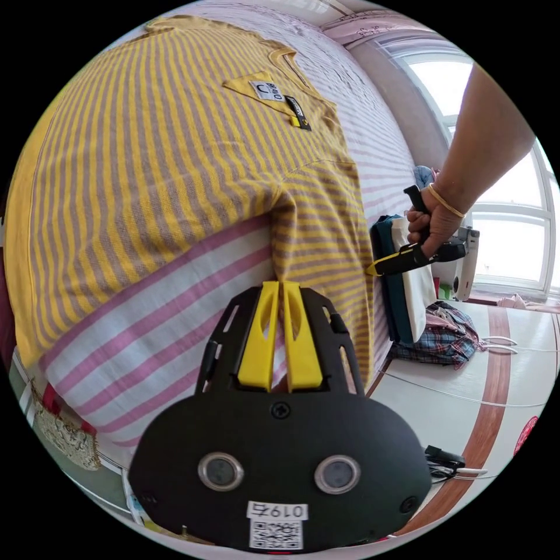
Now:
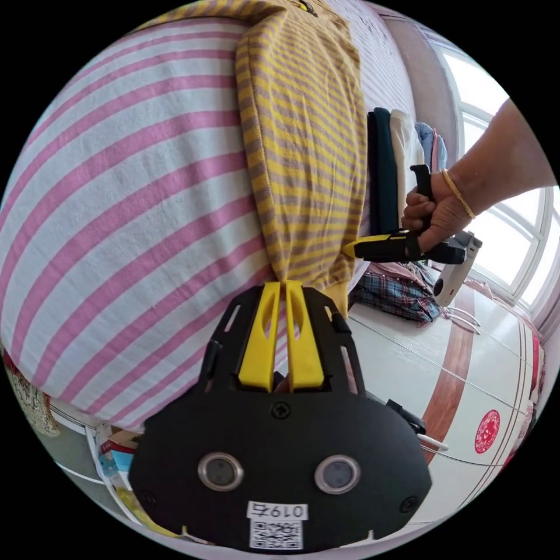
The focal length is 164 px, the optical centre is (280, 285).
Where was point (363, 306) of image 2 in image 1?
[401, 362]
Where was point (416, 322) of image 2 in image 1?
[453, 366]
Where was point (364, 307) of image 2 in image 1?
[402, 363]
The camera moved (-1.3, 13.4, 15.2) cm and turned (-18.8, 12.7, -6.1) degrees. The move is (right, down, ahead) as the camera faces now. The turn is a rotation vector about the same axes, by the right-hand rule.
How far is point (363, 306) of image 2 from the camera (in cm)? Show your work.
Same point in image 1: (401, 362)
Lens distortion: too large to triangulate
Depth ≈ 125.3 cm
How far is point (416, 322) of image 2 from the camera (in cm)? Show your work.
Same point in image 1: (453, 366)
Lens distortion: too large to triangulate
Depth ≈ 101.6 cm
